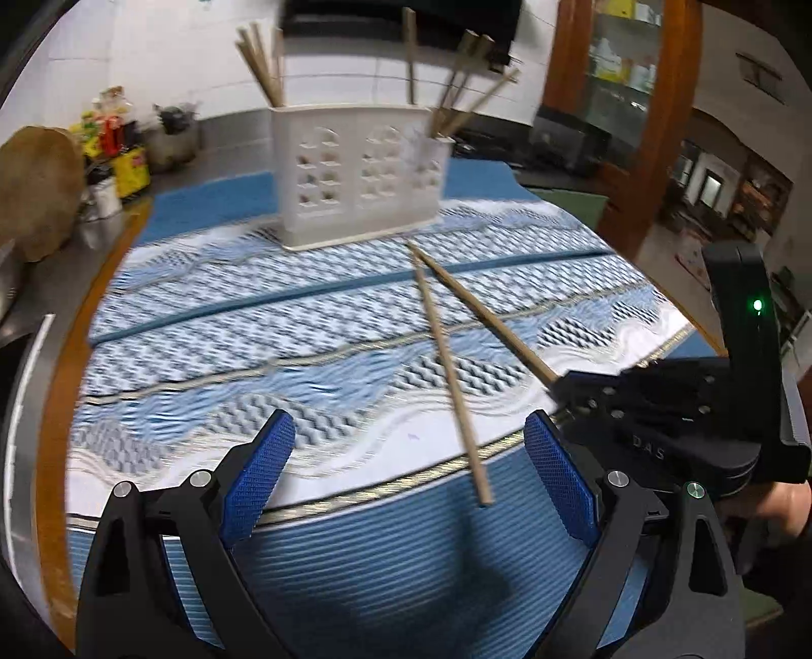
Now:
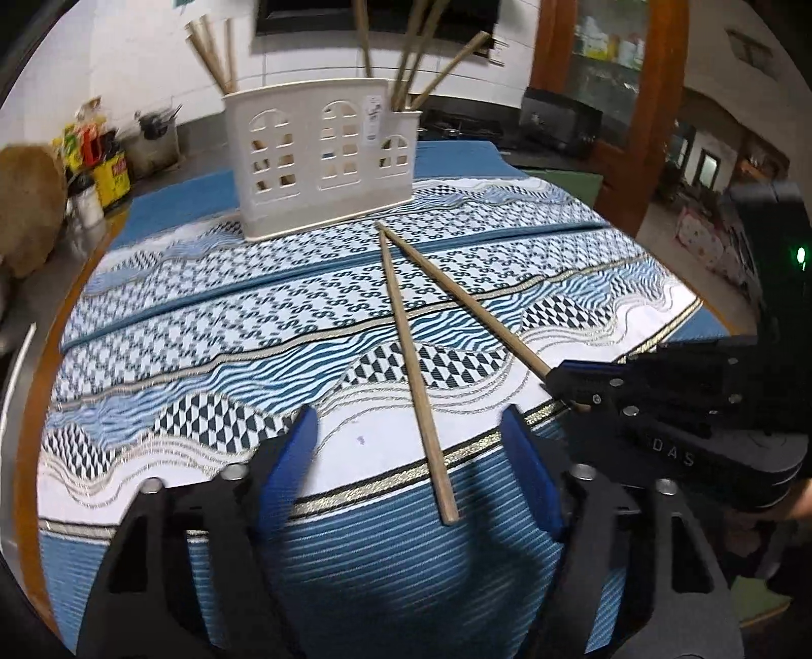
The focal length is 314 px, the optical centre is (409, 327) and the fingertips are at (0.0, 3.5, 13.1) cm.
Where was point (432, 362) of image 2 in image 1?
[465, 373]
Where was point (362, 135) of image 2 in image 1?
[402, 159]
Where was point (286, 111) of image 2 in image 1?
[335, 132]
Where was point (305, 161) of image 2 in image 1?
[348, 180]
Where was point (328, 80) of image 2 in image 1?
[376, 105]
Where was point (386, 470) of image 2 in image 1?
[434, 462]
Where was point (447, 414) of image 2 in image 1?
[480, 417]
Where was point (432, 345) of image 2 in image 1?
[465, 358]
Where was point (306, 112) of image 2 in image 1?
[353, 135]
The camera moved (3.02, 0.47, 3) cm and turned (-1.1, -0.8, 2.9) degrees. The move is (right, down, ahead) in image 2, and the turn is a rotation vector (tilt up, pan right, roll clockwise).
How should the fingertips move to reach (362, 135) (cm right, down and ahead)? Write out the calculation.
Same point in image 1: (402, 159)
Lens distortion: too large to triangulate
Depth: about 24.8 cm
Right of the camera: about -4.3 cm
Down from the camera: about -17.8 cm
From the fingertips = (right, down, depth) - fingertips = (-4.3, -17.8, 24.8) - (0.0, 3.5, 13.1) = (-4.3, -21.3, 11.7) cm
Between the fingers? no
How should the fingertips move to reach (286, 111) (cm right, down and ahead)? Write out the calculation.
Same point in image 1: (335, 132)
Lens distortion: too large to triangulate
Depth: about 19.5 cm
Right of the camera: about -10.0 cm
Down from the camera: about -17.6 cm
From the fingertips = (right, down, depth) - fingertips = (-10.0, -17.6, 19.5) - (0.0, 3.5, 13.1) = (-10.0, -21.1, 6.4) cm
Between the fingers? no
